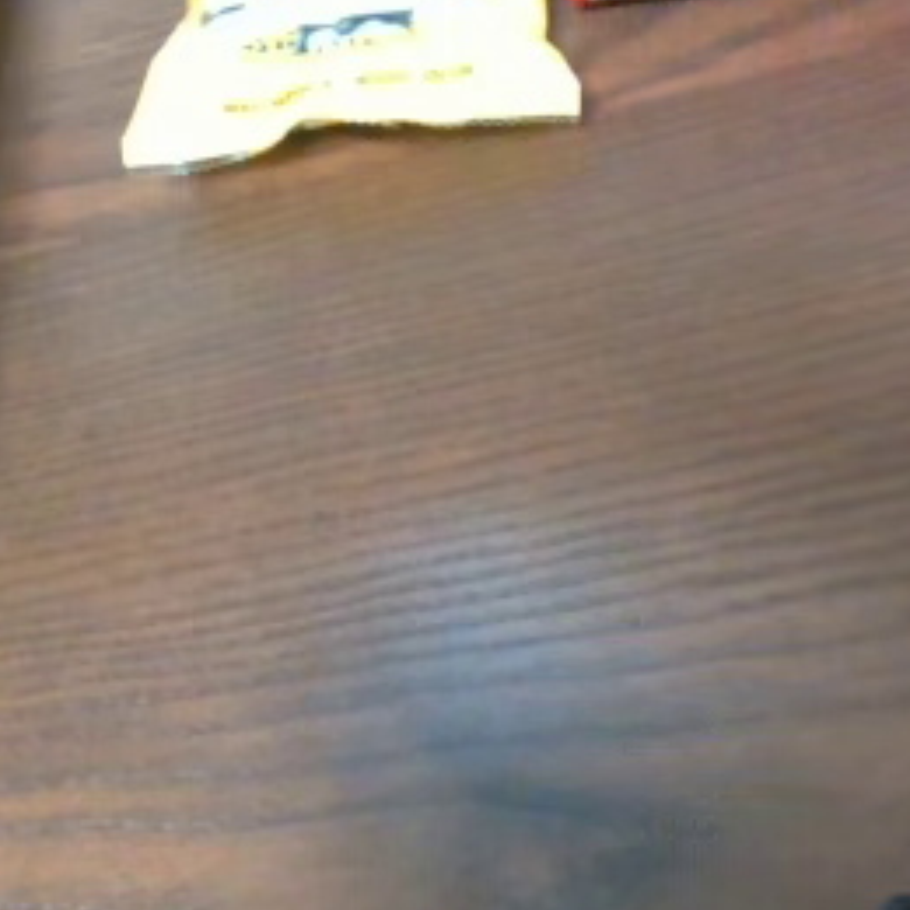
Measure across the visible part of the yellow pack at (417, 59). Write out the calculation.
True span ≈ 10.1 cm
Edges: (155, 59), (561, 59)
Span in the image = 561 − 155 = 406 px
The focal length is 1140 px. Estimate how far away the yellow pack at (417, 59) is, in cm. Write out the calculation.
Distance = focal length × true span ÷ span in the image = 1140 × 10.1 ÷ 406 = 28.4 cm
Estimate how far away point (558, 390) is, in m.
0.235
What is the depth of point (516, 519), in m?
0.222
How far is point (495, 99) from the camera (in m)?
0.267
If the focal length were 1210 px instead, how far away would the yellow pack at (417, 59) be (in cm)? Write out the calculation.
Distance = focal length × true span ÷ span in the image = 1210 × 10.1 ÷ 406 = 30.1 cm
